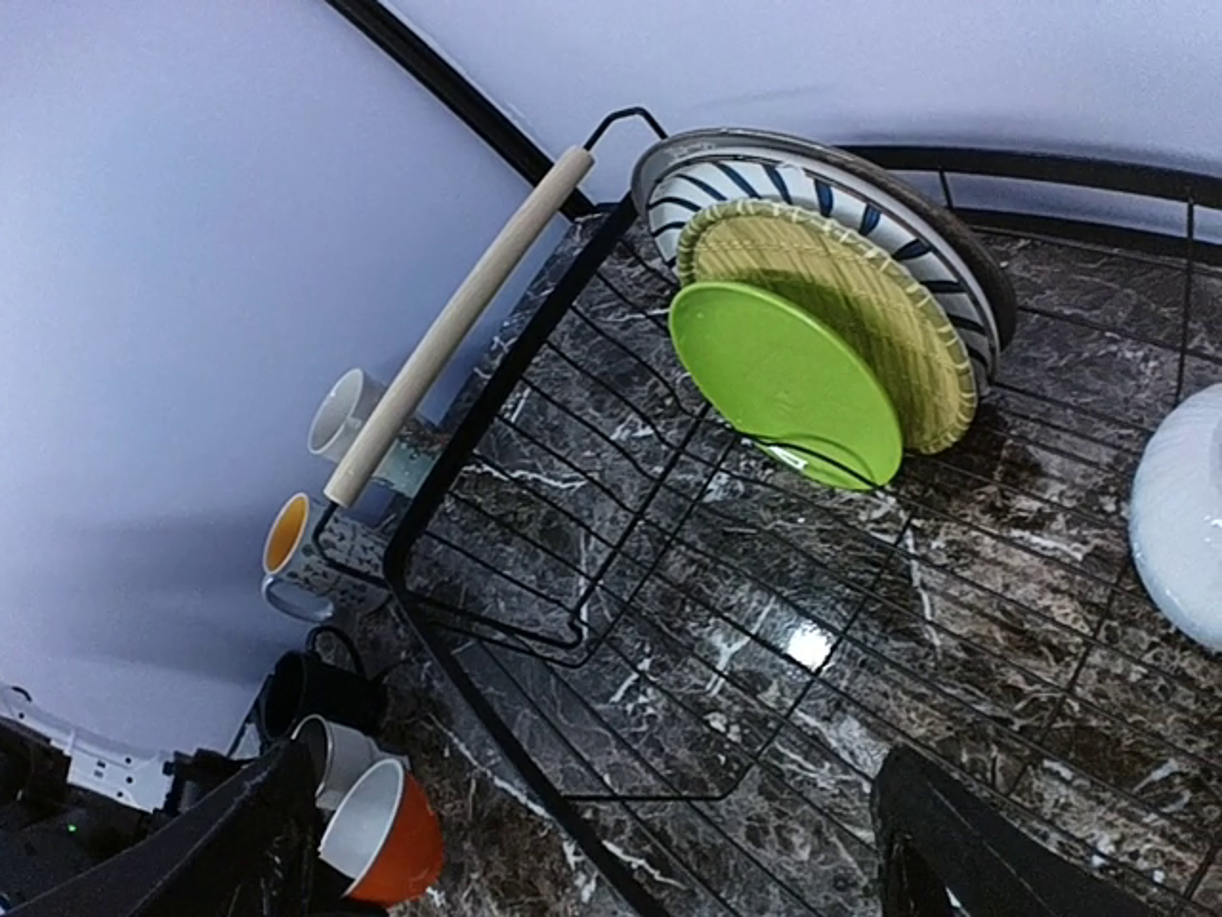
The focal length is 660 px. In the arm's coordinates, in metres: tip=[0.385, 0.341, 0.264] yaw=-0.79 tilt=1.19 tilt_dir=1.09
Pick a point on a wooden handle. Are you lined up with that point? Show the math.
Wooden handle: at (537, 211)
Going straight down, the gripper lands at: (919, 819)
Offset right in the picture ≈ -0.080 m
Offset up in the picture ≈ 0.307 m
Picture right, in the arm's axes = (cos(yaw), sin(yaw)) = (cos(-0.79), sin(-0.79)) = (0.704, -0.710)
Picture up, in the arm's axes = (-sin(yaw), cos(yaw)) = (0.710, 0.704)
Move = offset right * picture right + offset up * picture up = -0.080 * (0.704, -0.710) + 0.307 * (0.710, 0.704) = (0.162, 0.273) m
New position = tip + move = (0.385, 0.341) + (0.162, 0.273) = (0.547, 0.614) m
Length of the move = sqrt(0.162^2 + 0.273^2) = 0.317 m
Lined up (within 0.02 m)? 0.317 >= 0.02, so no
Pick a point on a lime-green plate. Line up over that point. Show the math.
Lime-green plate: at (791, 386)
Going straight down, the gripper lands at: (919, 819)
Offset right in the picture ≈ -0.002 m
Offset up in the picture ≈ 0.216 m
Picture right, in the arm's axes = (cos(yaw), sin(yaw)) = (cos(-0.79), sin(-0.79)) = (0.704, -0.710)
Picture up, in the arm's axes = (-sin(yaw), cos(yaw)) = (0.710, 0.704)
Move = offset right * picture right + offset up * picture up = -0.002 * (0.704, -0.710) + 0.216 * (0.710, 0.704) = (0.152, 0.153) m
New position = tip + move = (0.385, 0.341) + (0.152, 0.153) = (0.537, 0.494) m
Length of the move = sqrt(0.152^2 + 0.153^2) = 0.216 m
Lined up before moving (within 0.02 m)? 0.216 >= 0.02, so no
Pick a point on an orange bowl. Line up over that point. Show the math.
Orange bowl: at (396, 841)
Going straight down, the gripper lands at: (919, 819)
Offset right in the picture ≈ -0.276 m
Offset up in the picture ≈ 0.004 m
Picture right, in the arm's axes = (cos(yaw), sin(yaw)) = (cos(-0.79), sin(-0.79)) = (0.704, -0.710)
Picture up, in the arm's axes = (-sin(yaw), cos(yaw)) = (0.710, 0.704)
Move = offset right * picture right + offset up * picture up = -0.276 * (0.704, -0.710) + 0.004 * (0.710, 0.704) = (-0.191, 0.199) m
New position = tip + move = (0.385, 0.341) + (-0.191, 0.199) = (0.194, 0.540) m
Length of the move = sqrt((-0.191)^2 + 0.199^2) = 0.276 m
Lined up before moving (within 0.02 m)? 0.276 >= 0.02, so no
